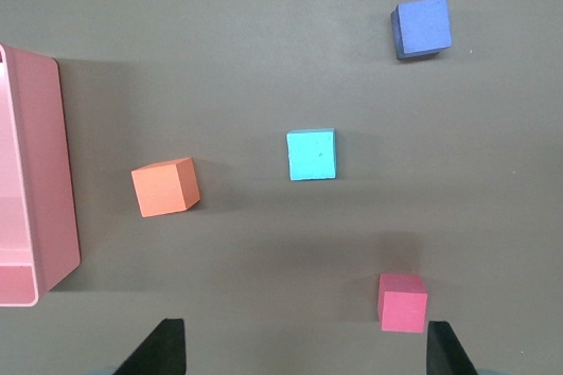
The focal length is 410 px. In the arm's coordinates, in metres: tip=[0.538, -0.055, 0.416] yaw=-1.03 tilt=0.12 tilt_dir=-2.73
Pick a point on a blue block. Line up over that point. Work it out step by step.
Blue block: pixel (421, 28)
Going straight down, the gripper lands at: (330, 165)
Error right in the image ≈ 0.111 m
Error up in the image ≈ 0.164 m
Image right, in the arm's axes = (cos(yaw), sin(yaw)) = (cos(-1.03), sin(-1.03)) = (0.515, -0.857)
Image up, in the arm's axes = (-sin(yaw), cos(yaw)) = (0.857, 0.515)
Move = error right × image right + error up × image up = 0.111 × (0.515, -0.857) + 0.164 × (0.857, 0.515) = (0.198, -0.011) m
Goal = tip + move = (0.538, -0.055) + (0.198, -0.011) = (0.736, -0.066) m
Length of the move = √(0.198² + (-0.011)²) = 0.198 m
Lined up before moving (within 0.02 m)? 0.198 ≥ 0.02, so no
